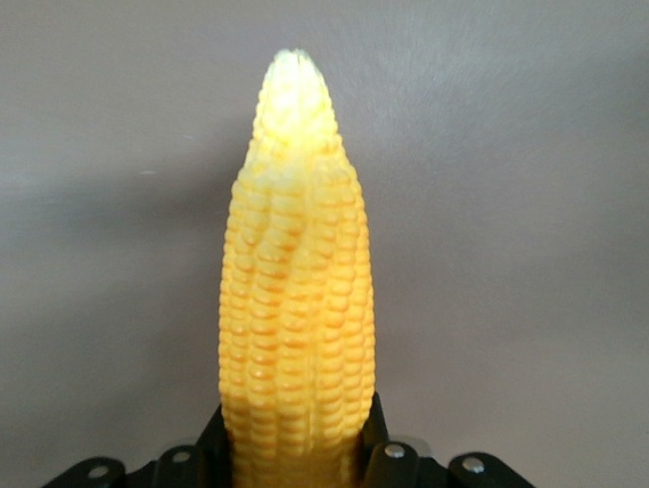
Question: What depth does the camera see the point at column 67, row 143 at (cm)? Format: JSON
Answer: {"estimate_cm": 18.9}

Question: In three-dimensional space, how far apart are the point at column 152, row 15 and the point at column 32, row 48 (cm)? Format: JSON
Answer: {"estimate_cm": 5.1}

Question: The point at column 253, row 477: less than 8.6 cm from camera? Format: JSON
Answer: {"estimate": false}

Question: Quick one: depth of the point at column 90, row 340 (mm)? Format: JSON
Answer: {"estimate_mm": 210}

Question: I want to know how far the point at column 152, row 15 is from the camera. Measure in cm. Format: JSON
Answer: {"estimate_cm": 17.9}

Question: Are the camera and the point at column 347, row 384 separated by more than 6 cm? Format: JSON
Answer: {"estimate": true}

